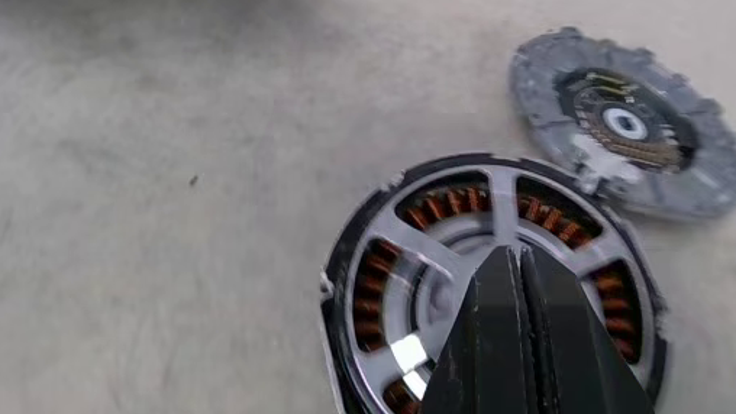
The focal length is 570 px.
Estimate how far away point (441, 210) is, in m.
0.12
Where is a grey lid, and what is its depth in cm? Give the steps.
Location: (622, 120)
Endpoints: (518, 49), (735, 206)
Apparent span = sqrt((735 - 518)**2 + (206 - 49)**2) = 268 px
Actual span ~ 8.1 cm
Distance from the camera = focal length * actual span / apparent span = 570 * 8.1 / 268 = 17.2 cm
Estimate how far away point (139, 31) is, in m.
0.17
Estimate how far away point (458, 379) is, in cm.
7.0
